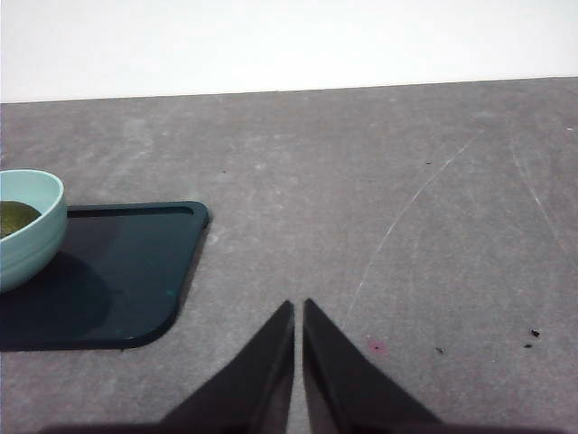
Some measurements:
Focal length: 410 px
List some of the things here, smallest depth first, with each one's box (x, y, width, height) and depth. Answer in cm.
1. light green bowl: [0, 169, 67, 124], 27.4 cm
2. dark green round object: [0, 201, 41, 37], 29.6 cm
3. black tray: [0, 202, 209, 149], 30.9 cm

